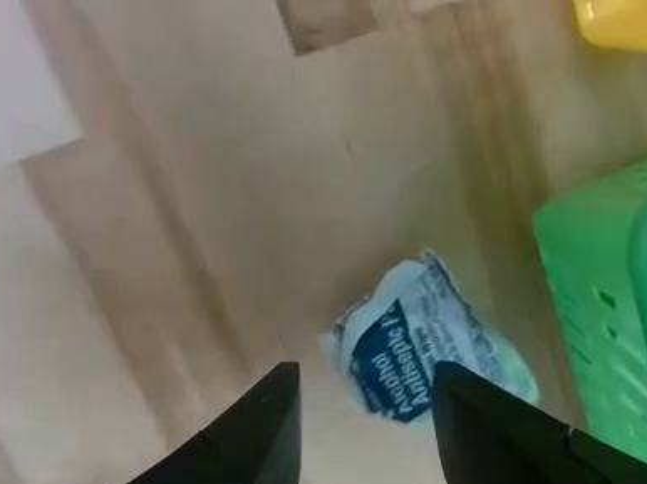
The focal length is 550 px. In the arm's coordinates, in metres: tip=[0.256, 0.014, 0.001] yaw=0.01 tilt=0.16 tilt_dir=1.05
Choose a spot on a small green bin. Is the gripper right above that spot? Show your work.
Small green bin: pixel (599, 310)
Where the gripper would land: (376, 385)
Error right in the image ≈ 0.035 m
Error up in the image ≈ 0.020 m
Image right, in the arm's axes = (cos(yaw), sin(yaw)) = (cos(0.01), sin(0.01)) = (1.000, 0.010)
Image up, in the arm's axes = (-sin(yaw), cos(yaw)) = (-0.010, 1.000)
Move = error right × image right + error up × image up = 0.035 × (1.000, 0.010) + 0.020 × (-0.010, 1.000) = (0.035, 0.020) m
Goal = tip + move = (0.256, 0.014) + (0.035, 0.020) = (0.291, 0.034) m
Length of the move = √(0.035² + 0.020²) = 0.040 m
Lined up (within 0.02 m)? 0.040 ≥ 0.02, so no
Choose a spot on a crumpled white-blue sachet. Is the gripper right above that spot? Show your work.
Crumpled white-blue sachet: pixel (423, 355)
Where the gripper would land: (376, 385)
Error right in the image ≈ 0.009 m
Error up in the image ≈ 0.006 m
Image right, in the arm's axes = (cos(yaw), sin(yaw)) = (cos(0.01), sin(0.01)) = (1.000, 0.010)
Image up, in the arm's axes = (-sin(yaw), cos(yaw)) = (-0.010, 1.000)
Move = error right × image right + error up × image up = 0.009 × (1.000, 0.010) + 0.006 × (-0.010, 1.000) = (0.009, 0.006) m
Goal = tip + move = (0.256, 0.014) + (0.009, 0.006) = (0.265, 0.020) m
Length of the move = √(0.009² + 0.006²) = 0.011 m
Lined up (within 0.02 m)? 0.011 < 0.02, so yes
